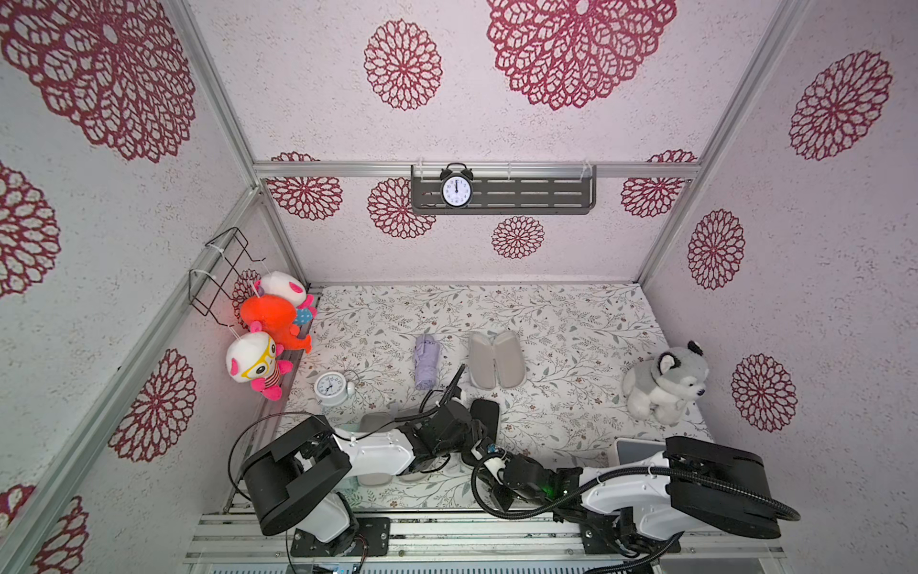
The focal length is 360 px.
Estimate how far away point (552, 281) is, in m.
1.279
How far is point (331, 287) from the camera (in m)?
1.242
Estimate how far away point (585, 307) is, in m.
1.184
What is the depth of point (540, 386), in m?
0.991
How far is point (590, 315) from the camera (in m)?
1.161
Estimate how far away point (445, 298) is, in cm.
120.1
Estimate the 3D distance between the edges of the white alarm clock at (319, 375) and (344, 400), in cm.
10.1
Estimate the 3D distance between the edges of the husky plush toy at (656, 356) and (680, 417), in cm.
20.3
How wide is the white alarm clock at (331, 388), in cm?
8.9
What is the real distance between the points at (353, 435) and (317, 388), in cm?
45.8
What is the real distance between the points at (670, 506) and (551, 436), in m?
0.457
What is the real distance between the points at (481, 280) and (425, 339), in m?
0.364
